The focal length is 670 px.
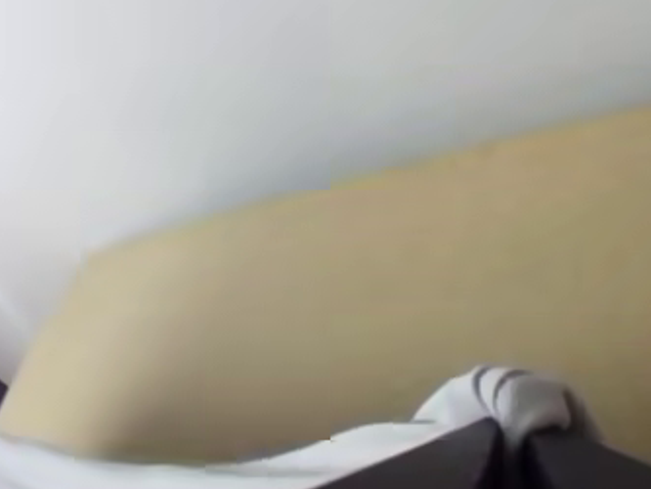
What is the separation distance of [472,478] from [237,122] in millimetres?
597

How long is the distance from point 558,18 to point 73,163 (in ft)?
1.910

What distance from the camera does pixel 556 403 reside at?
0.099 metres

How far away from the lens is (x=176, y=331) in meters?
0.638

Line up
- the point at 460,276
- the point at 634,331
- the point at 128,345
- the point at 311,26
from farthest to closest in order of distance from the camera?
the point at 128,345 → the point at 311,26 → the point at 460,276 → the point at 634,331

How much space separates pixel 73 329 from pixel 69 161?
0.679 feet

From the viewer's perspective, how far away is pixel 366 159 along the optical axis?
0.621 m

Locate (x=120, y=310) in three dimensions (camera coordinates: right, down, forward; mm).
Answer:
(-244, 73, 761)

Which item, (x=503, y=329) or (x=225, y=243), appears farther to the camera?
(x=225, y=243)

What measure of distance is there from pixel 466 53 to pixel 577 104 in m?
0.098

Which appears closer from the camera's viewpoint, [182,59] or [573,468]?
[573,468]

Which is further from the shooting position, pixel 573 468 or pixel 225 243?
pixel 225 243

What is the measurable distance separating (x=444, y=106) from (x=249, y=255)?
0.766ft

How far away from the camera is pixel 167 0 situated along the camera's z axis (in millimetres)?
561

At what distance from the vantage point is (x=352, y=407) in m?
0.426

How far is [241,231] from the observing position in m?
0.693

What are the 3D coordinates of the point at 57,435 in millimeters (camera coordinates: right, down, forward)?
(-299, 196, 667)

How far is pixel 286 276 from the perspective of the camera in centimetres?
58.2

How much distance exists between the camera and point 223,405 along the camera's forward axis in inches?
20.16

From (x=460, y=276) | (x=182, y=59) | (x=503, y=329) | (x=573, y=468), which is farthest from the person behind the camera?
(x=182, y=59)

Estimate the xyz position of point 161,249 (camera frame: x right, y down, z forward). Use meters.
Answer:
(-0.200, 0.005, 0.796)

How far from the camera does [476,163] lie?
20.78 inches

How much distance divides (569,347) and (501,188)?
0.166m
